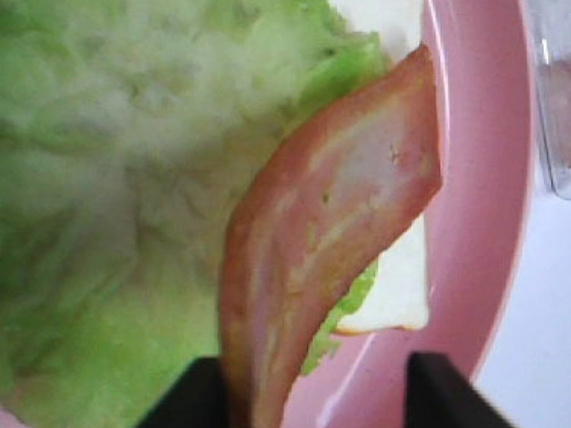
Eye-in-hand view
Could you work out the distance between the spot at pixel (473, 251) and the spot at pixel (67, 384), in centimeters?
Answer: 14.1 centimetres.
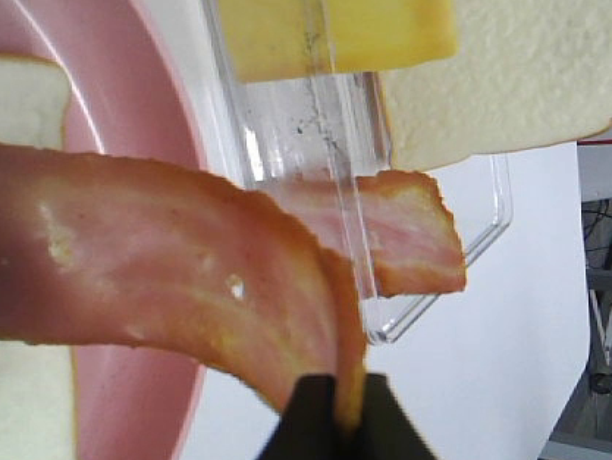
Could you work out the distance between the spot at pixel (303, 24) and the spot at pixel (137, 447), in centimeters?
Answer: 13.6 centimetres.
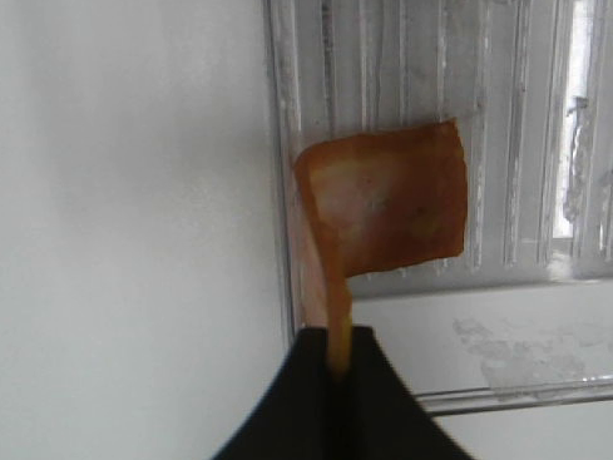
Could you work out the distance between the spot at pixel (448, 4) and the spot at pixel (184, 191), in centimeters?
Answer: 9.1 centimetres.
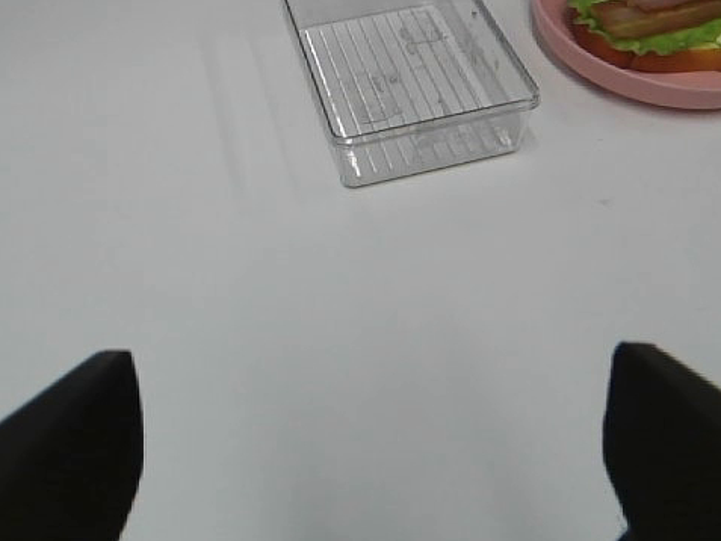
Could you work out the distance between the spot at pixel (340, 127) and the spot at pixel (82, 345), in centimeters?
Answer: 21.4 centimetres.
